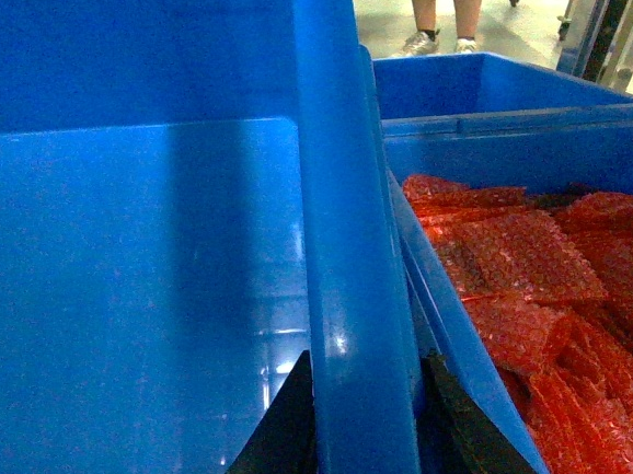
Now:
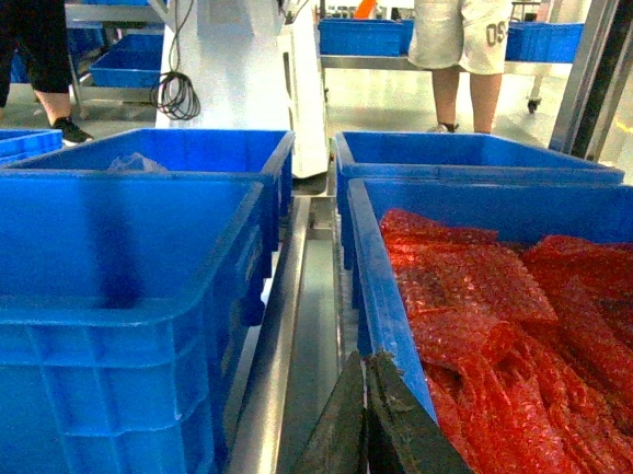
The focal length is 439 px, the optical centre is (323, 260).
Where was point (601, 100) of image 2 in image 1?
[622, 7]
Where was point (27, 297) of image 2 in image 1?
hidden
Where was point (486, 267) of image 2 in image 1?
[523, 237]
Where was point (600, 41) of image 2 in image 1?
out of view
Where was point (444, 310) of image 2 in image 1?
[489, 297]
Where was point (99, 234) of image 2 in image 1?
hidden
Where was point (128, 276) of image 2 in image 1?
hidden
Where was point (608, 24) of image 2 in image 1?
out of view
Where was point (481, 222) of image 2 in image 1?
[504, 175]
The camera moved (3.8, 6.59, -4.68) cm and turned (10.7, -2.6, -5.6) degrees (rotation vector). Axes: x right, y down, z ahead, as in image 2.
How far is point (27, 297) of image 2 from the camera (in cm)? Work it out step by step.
Match in image 1: hidden, so can't triangulate
Depth by eye ≈ 57.0 cm
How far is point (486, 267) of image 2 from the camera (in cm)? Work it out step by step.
Match in image 1: (523, 237)
Lens distortion: small
Without the rotation = (523, 237) rotated by (-10.7, 2.6, 5.6) degrees = (547, 341)
Shift in y = 341 − 267 = 74 px
Pixels from centre = 341 − 260 = 81 px
Depth = (focal length × move down − pixels from centre × move ahead) ÷ shift = (439 × 6.59 − 81 × (-4.68)) ÷ 74 = (2893.01 − (-379.08)) ÷ 74 = 3272.09 ÷ 74 = 44.2 cm
